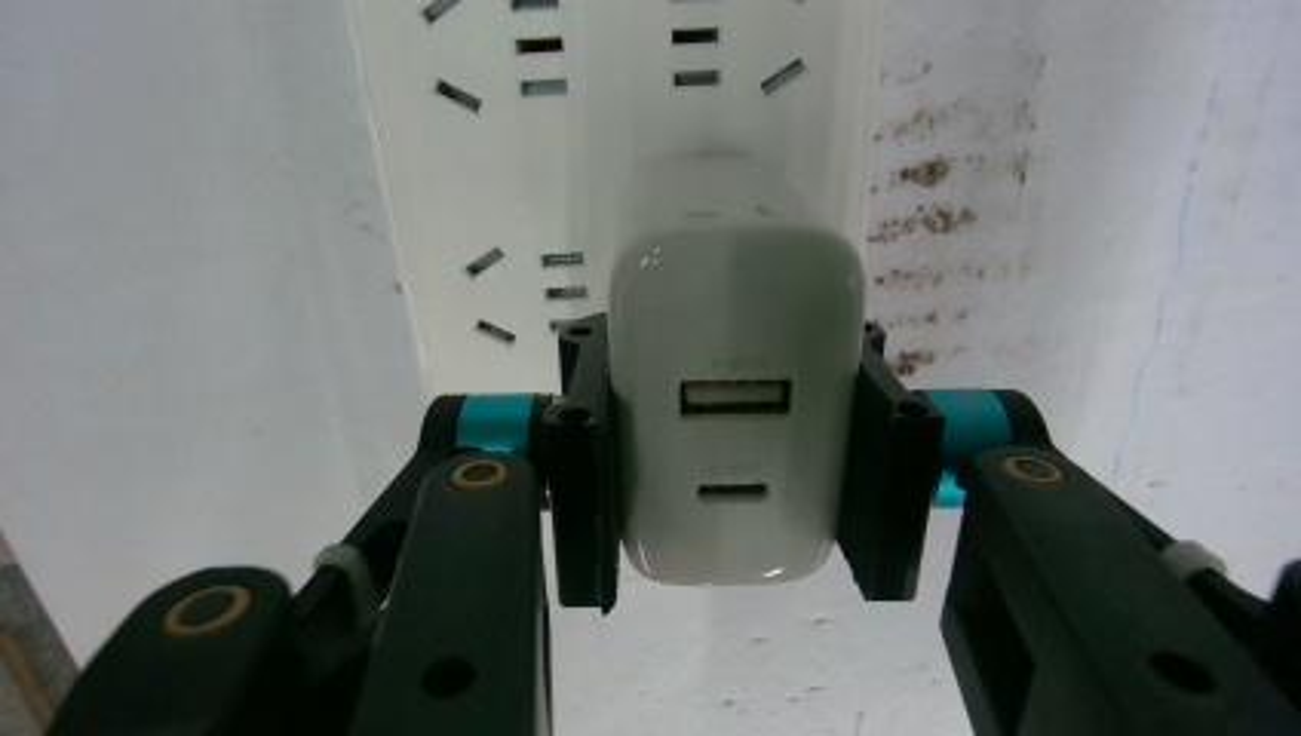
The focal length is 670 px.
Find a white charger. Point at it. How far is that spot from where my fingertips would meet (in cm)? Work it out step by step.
Where the fingertips would meet: pixel (702, 406), depth ≈ 11.2 cm
White charger: pixel (737, 277), depth ≈ 8.0 cm
Ahead = object depth − fingertip depth = 8.0 − 11.2 = -3.2 cm
Right of the fingertips ≈ 0.2 cm
Down from the fingertips ≈ -1.7 cm
Straight-line distance = √(ahead² + right² + down²) = √((-3.2)² + 0.2² + (-1.7)²) = 3.6 cm
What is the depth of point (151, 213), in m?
0.144
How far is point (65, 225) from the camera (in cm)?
14.4
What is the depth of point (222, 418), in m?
0.165
